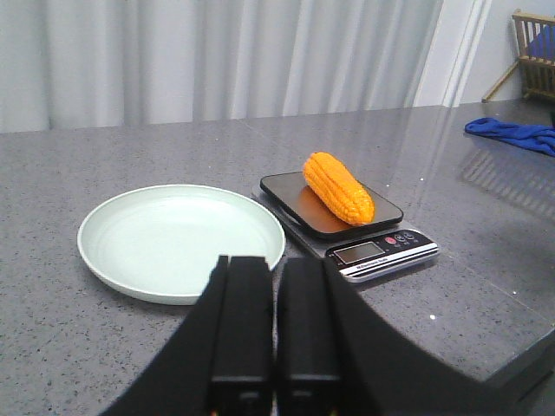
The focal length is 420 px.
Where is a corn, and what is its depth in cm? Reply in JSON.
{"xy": [330, 179], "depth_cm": 48.8}
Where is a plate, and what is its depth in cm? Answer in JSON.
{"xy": [153, 242], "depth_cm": 43.7}
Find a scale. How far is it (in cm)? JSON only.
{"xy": [380, 247], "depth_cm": 45.5}
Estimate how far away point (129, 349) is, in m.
0.320
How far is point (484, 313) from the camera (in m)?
0.409
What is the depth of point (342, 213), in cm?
45.9
